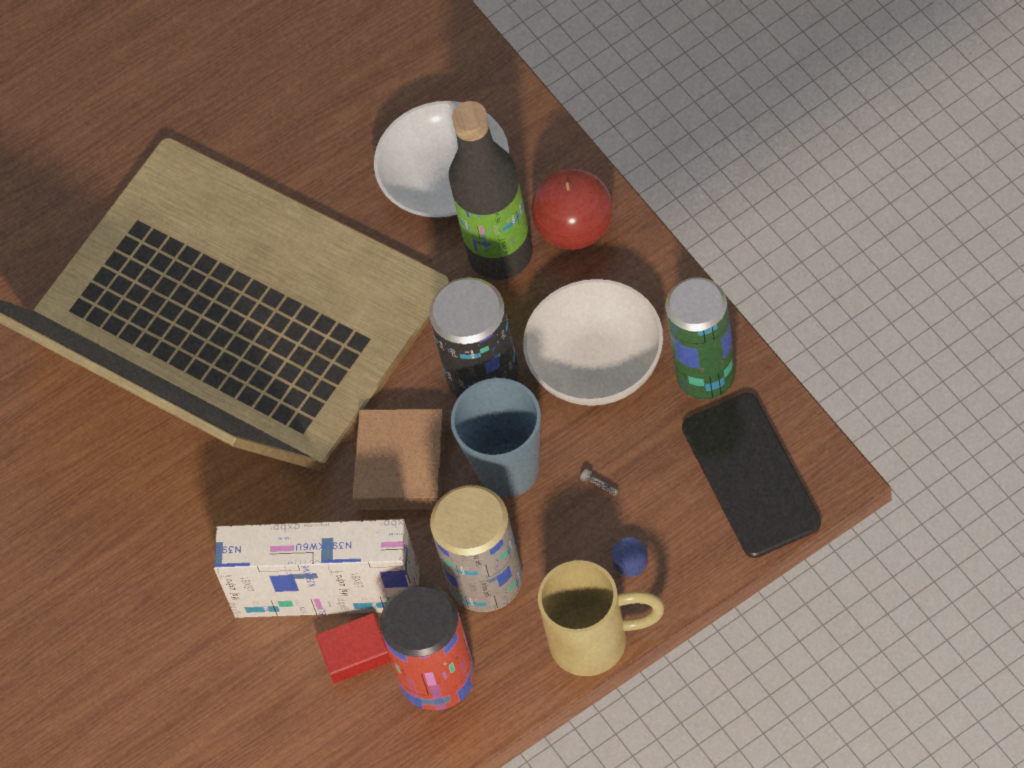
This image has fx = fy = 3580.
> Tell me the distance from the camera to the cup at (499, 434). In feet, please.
10.4
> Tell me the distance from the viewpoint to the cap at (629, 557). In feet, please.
10.2
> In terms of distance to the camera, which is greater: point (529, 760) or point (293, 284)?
point (529, 760)
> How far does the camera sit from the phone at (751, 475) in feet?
10.3
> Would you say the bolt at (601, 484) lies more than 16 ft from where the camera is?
No
